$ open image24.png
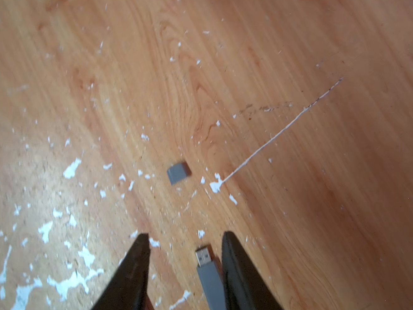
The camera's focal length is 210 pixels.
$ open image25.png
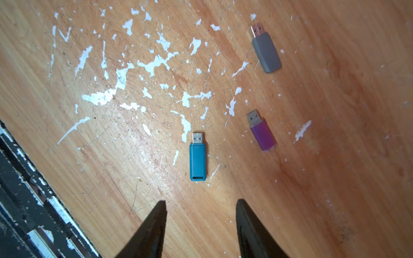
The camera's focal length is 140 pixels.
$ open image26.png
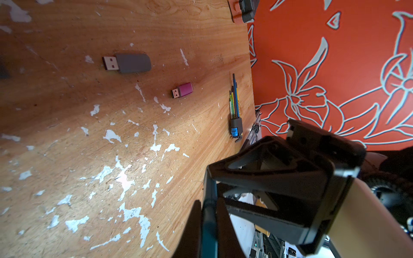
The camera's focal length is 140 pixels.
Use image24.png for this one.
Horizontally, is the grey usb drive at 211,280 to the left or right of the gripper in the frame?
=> Right
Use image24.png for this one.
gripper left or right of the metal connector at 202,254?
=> Left
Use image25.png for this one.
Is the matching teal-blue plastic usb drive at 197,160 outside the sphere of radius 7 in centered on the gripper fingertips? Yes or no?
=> No
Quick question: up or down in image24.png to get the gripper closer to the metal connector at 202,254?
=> Down
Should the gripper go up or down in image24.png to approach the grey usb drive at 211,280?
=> Down
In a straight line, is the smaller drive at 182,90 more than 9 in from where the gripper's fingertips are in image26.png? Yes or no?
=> No
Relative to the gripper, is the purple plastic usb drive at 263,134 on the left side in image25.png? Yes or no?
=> No
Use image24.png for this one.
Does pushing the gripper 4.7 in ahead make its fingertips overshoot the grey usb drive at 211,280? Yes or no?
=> Yes
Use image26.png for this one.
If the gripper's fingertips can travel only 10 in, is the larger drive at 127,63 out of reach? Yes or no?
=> No
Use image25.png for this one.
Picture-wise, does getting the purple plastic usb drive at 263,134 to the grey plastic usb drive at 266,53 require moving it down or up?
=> Up
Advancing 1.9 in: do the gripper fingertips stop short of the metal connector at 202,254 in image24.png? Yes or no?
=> Yes
